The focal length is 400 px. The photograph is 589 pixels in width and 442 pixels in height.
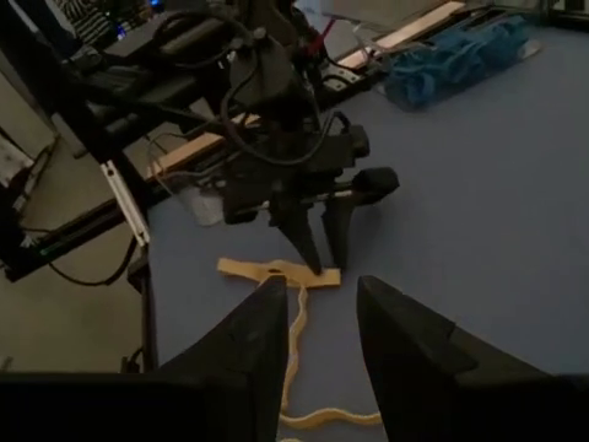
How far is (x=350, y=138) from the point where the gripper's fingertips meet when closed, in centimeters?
28.8

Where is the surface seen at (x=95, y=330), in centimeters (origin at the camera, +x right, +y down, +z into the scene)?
(-90.7, 49.9, 179.3)

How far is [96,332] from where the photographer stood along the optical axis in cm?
178.0

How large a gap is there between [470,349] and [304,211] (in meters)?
0.348

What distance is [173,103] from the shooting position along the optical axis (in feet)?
3.224

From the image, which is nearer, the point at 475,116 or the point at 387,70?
the point at 475,116

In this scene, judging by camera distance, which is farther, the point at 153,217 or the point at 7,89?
the point at 7,89

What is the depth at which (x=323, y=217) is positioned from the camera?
0.431 m

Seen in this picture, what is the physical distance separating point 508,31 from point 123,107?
60.3cm

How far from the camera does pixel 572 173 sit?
404 mm

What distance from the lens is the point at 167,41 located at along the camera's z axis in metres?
1.000

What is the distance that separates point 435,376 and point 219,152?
70.0cm

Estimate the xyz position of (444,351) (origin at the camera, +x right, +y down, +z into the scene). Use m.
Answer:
(0.024, 0.021, 0.065)

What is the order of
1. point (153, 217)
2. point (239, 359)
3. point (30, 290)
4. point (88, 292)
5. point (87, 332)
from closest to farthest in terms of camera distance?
point (239, 359) → point (153, 217) → point (87, 332) → point (88, 292) → point (30, 290)

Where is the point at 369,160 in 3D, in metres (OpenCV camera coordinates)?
(0.105, -0.084, 0.557)

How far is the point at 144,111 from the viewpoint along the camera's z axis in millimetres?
647

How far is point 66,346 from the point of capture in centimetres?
178.4

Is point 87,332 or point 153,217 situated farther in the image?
point 87,332

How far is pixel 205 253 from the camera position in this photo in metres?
0.545

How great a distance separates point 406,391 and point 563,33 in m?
0.726

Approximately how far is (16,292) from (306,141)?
2.638 meters

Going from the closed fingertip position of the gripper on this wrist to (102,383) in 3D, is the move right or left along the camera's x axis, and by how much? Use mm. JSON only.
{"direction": "left", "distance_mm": 26}

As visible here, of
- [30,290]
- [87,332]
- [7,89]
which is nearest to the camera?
[87,332]

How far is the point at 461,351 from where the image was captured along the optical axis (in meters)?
0.065

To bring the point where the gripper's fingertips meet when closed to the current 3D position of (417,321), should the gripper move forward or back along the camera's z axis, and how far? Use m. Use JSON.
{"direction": "back", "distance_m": 0.032}

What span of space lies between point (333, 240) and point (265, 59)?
0.187 m

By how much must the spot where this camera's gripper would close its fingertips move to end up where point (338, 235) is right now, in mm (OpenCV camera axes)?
(36, -5, 305)
